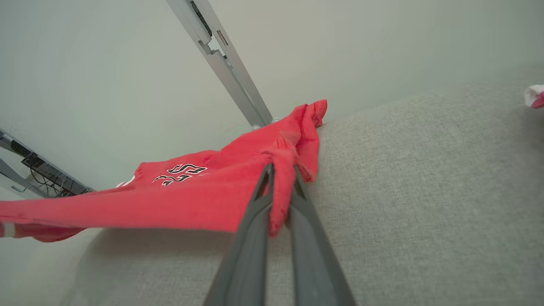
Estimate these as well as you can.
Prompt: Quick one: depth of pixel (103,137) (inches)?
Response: about 29.7 inches

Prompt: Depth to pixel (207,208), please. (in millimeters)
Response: about 146 millimeters

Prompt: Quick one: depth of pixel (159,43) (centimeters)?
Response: about 50.1 centimeters

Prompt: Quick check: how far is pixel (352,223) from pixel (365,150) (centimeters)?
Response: about 8.7 centimeters

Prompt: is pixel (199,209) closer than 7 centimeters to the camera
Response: no

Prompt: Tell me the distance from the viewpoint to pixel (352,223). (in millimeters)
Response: about 171 millimeters

